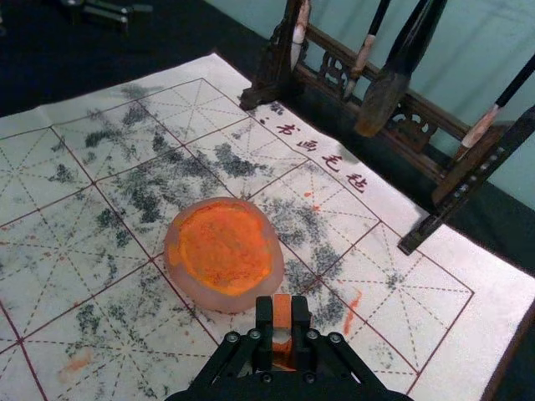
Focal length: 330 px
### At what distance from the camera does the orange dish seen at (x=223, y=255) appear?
About 263 mm.

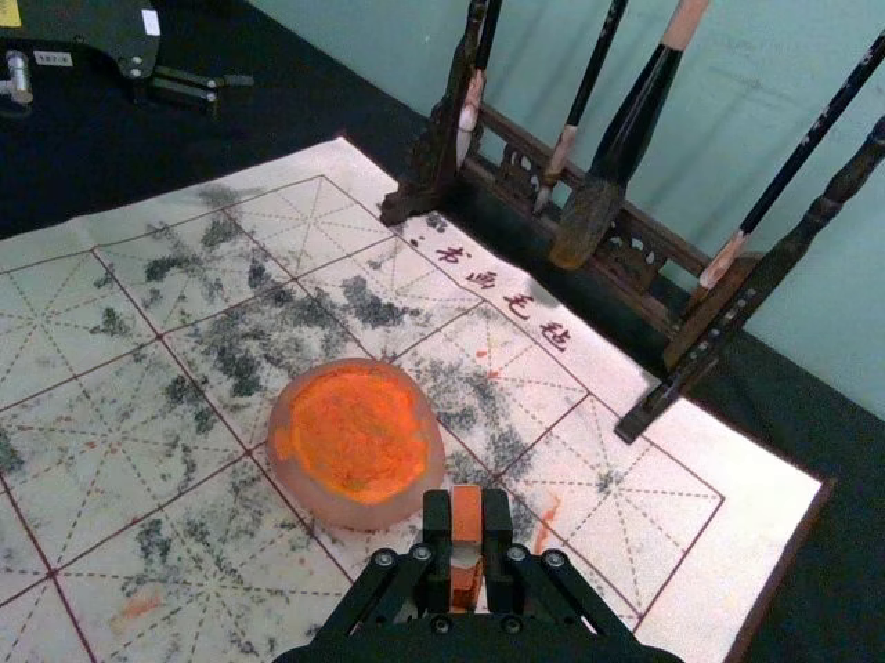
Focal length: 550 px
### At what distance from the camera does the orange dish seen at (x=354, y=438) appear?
About 296 mm.

